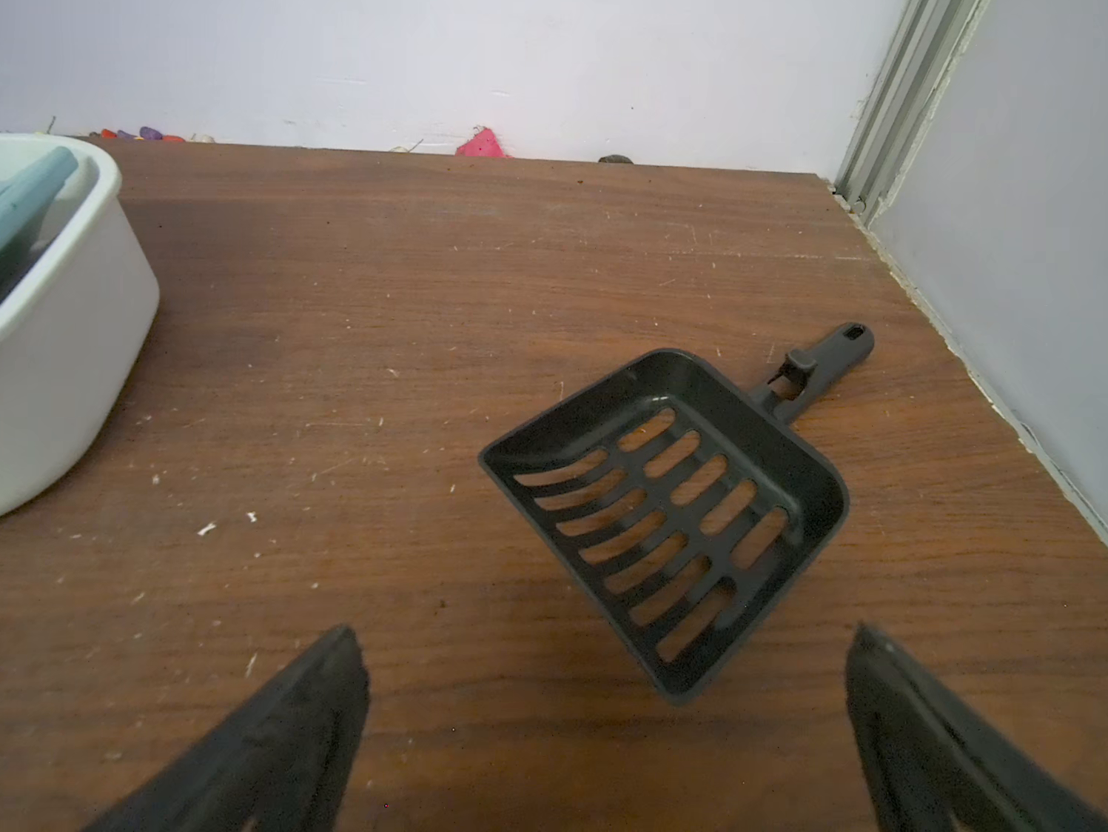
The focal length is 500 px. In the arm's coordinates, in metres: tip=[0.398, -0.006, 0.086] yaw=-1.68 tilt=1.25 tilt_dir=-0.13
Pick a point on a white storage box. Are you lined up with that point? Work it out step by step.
White storage box: at (41, 404)
Spot straight below the gripper: (579, 752)
Offset right in the image ≈ -0.188 m
Offset up in the image ≈ 0.079 m
Image right, in the arm's axes = (cos(yaw), sin(yaw)) = (cos(-1.68), sin(-1.68)) = (-0.109, -0.994)
Image up, in the arm's axes = (-sin(yaw), cos(yaw)) = (0.994, -0.109)
Move = offset right * image right + offset up * image up = -0.188 * (-0.109, -0.994) + 0.079 * (0.994, -0.109) = (0.099, 0.178) m
New position = tip + move = (0.398, -0.006) + (0.099, 0.178) = (0.497, 0.172) m
Distance to move = sqrt(0.099^2 + 0.178^2) = 0.204 m
Lined up (within 0.02 m)? 0.204 >= 0.02, so no
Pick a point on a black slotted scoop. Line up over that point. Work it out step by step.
Black slotted scoop: at (662, 478)
Spot straight below the gripper: (579, 752)
Offset right in the image ≈ 0.031 m
Offset up in the image ≈ 0.090 m
Image right, in the arm's axes = (cos(yaw), sin(yaw)) = (cos(-1.68), sin(-1.68)) = (-0.109, -0.994)
Image up, in the arm's axes = (-sin(yaw), cos(yaw)) = (0.994, -0.109)
Move = offset right * image right + offset up * image up = 0.031 * (-0.109, -0.994) + 0.090 * (0.994, -0.109) = (0.086, -0.041) m
New position = tip + move = (0.398, -0.006) + (0.086, -0.041) = (0.484, -0.047) m
Distance to move = sqrt(0.086^2 + (-0.041)^2) = 0.095 m
Lined up to begin with (within 0.02 m)? 0.095 >= 0.02, so no
